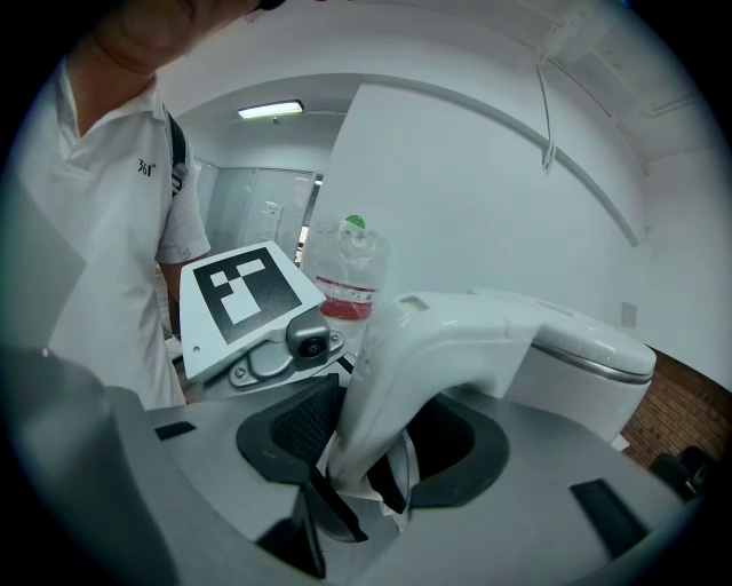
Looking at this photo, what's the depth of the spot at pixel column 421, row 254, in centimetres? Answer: Approx. 68.7 centimetres.
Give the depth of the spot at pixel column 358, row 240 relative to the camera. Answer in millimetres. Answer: Approx. 449 millimetres.
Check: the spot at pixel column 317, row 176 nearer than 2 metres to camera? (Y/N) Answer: N.
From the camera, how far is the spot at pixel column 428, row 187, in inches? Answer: Approx. 25.2 inches.
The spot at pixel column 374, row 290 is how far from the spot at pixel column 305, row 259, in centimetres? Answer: Approx. 22.9 centimetres.
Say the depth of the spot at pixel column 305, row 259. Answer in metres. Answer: Approx. 0.501 metres.
